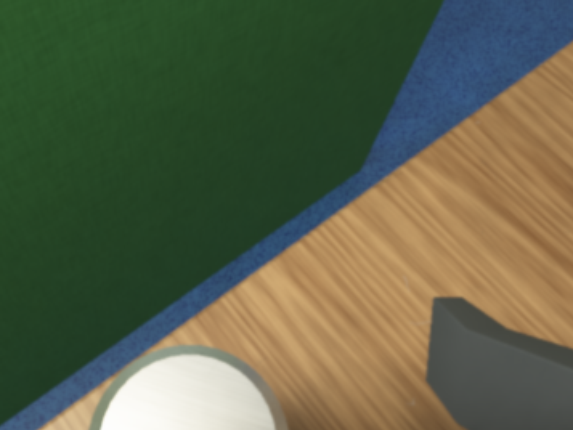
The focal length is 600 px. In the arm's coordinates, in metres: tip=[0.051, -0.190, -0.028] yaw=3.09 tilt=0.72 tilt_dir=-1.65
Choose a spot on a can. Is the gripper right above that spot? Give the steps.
Can: pixel (186, 411)
Going straight down, the gripper lands at: (199, 364)
Offset right in the picture ≈ -0.004 m
Offset up in the picture ≈ -0.012 m
Picture right, in the arm's axes = (cos(yaw), sin(yaw)) = (cos(3.09), sin(3.09)) = (-0.999, 0.052)
Picture up, in the arm's axes = (-sin(yaw), cos(yaw)) = (-0.052, -0.999)
Move = offset right × picture right + offset up × picture up = -0.004 × (-0.999, 0.052) + (-0.012) × (-0.052, -0.999) = (0.005, 0.012) m
New position = tip + move = (0.051, -0.190) + (0.005, 0.012) = (0.056, -0.178) m
Length of the move = √(0.005² + 0.012²) = 0.013 m
Lined up (within 0.02 m)? 0.013 < 0.02, so yes
